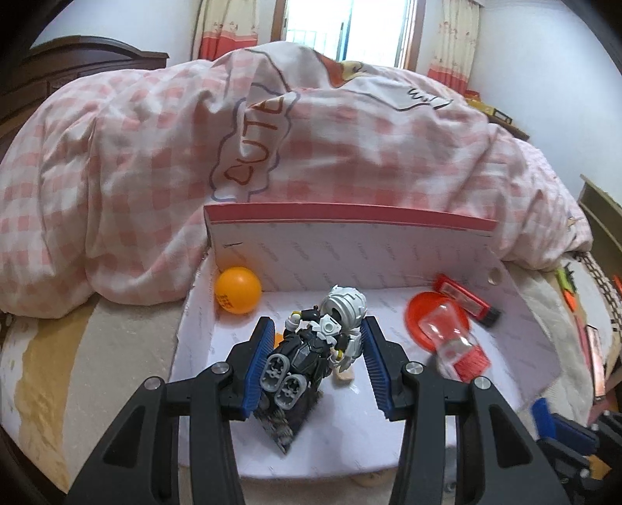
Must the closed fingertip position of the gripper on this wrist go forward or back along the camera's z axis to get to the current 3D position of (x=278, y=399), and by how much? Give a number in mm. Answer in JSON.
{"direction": "back", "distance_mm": 40}

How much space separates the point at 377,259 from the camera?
0.693 feet

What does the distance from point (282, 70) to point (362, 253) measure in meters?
0.190

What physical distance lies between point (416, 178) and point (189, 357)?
0.756 ft

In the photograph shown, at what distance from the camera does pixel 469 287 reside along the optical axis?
0.790 ft

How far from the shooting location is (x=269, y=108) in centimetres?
16.9

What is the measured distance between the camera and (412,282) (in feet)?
0.777

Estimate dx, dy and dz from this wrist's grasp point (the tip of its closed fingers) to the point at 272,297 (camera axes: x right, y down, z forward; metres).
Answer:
(-0.040, -0.001, 0.084)

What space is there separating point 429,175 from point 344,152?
8.9 centimetres

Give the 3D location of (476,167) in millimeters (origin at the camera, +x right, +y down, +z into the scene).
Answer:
(174, -101, 202)

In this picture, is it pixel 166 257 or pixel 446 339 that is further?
pixel 166 257

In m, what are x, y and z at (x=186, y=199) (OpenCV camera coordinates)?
(-0.110, -0.052, 0.176)

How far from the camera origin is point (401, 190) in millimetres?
196

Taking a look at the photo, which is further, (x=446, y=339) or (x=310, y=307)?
(x=310, y=307)

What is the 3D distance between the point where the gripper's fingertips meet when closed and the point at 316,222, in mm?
81

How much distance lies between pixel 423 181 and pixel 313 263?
128mm

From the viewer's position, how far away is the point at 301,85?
0.609 feet

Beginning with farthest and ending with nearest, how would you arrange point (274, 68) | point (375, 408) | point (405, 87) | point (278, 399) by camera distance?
point (405, 87) > point (274, 68) > point (375, 408) > point (278, 399)

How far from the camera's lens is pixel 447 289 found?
0.728 ft

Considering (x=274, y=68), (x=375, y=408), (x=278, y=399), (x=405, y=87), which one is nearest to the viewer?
(x=278, y=399)

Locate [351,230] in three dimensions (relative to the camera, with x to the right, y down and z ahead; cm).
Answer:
(2.8, -2.4, 18.8)

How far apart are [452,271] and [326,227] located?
0.156m

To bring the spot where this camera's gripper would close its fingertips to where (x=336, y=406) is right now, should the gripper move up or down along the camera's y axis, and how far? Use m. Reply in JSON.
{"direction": "down", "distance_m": 0.066}

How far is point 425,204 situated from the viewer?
0.200 meters

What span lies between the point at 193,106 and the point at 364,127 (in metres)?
0.142

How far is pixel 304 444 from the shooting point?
11.9 centimetres

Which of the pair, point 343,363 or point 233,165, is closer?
point 343,363
